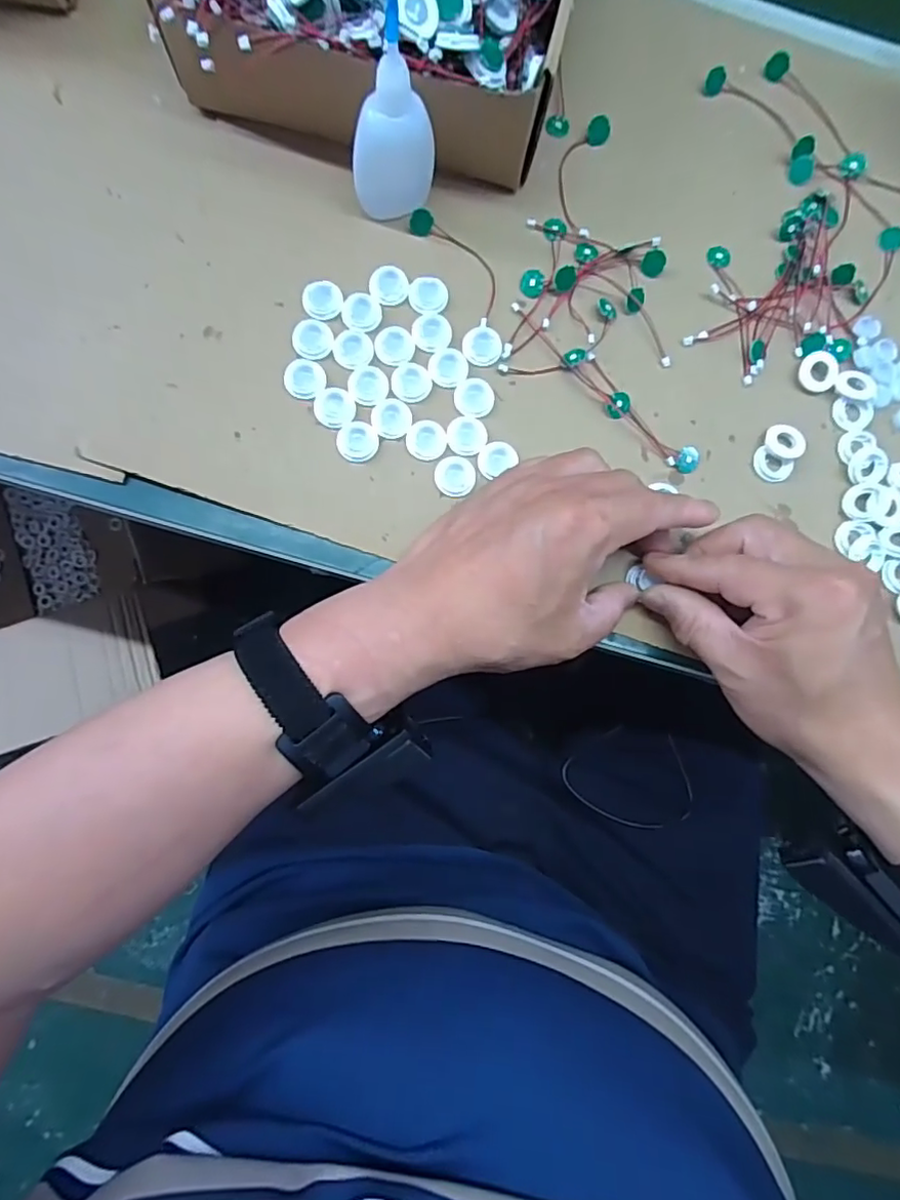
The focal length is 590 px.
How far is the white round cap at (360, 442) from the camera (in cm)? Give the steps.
Endpoints: (336, 442), (379, 442)
Real size ~ 2.5 cm
Size in pixels = 379 - 336 = 43 px
Depth = focal length * real size / size in pixels = 590 * 2.5 / 43 = 34.3 cm
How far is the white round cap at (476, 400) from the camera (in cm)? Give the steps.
Endpoints: (453, 398), (495, 398)
Real size ~ 2.4 cm
Size in pixels = 495 - 453 = 42 px
Depth = focal length * real size / size in pixels = 590 * 2.4 / 42 = 33.7 cm
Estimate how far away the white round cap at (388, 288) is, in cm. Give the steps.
Endpoints: (388, 265), (388, 307)
Real size ~ 2.4 cm
Size in pixels = 307 - 265 = 42 px
Depth = focal length * real size / size in pixels = 590 * 2.4 / 42 = 33.7 cm
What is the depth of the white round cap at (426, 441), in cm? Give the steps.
Endpoints: (405, 441), (447, 441)
Real size ~ 2.4 cm
Size in pixels = 447 - 405 = 42 px
Depth = focal length * real size / size in pixels = 590 * 2.4 / 42 = 33.7 cm
